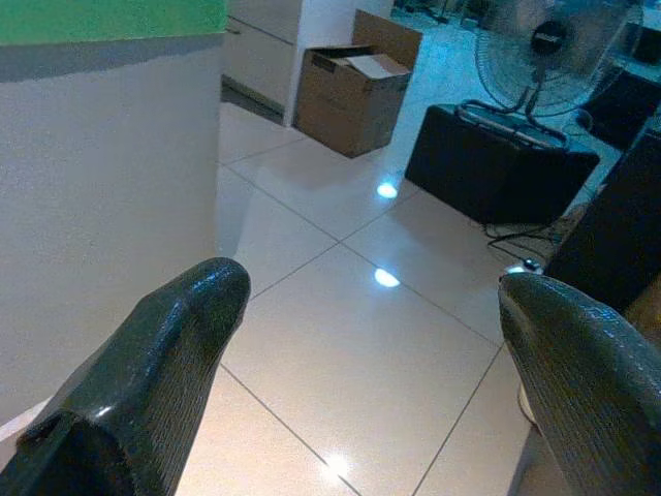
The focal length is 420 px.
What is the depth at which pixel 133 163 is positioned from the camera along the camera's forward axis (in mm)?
597

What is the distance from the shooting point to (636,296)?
1.02 metres

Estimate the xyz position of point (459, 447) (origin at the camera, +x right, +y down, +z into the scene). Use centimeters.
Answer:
(26.6, 41.8, 87.9)

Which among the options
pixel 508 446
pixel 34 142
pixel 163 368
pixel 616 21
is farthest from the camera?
pixel 616 21

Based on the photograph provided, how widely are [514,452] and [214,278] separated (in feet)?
3.26

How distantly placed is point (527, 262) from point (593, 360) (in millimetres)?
1385

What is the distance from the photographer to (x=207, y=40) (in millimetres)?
582

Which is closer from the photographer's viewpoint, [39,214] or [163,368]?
[163,368]

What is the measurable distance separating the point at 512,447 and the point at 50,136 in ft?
3.27

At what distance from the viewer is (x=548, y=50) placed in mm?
1252

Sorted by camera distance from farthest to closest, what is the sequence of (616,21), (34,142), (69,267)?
(616,21), (69,267), (34,142)

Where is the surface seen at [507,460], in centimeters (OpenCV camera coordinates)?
(36.7, 44.3, 87.5)

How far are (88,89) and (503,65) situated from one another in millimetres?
1257

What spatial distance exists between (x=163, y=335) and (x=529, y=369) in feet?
0.24

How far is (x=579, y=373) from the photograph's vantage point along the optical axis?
7.2cm

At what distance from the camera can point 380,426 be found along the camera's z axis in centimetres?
89.0

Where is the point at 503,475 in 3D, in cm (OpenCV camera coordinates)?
(34.8, 46.2, 85.0)

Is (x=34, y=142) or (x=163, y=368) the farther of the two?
(x=34, y=142)

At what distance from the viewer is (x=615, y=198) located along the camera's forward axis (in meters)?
0.98

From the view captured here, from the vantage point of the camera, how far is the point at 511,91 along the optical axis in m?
1.38

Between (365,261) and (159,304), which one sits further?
(365,261)

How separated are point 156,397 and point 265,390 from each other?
893mm

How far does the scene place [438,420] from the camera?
91.9 centimetres
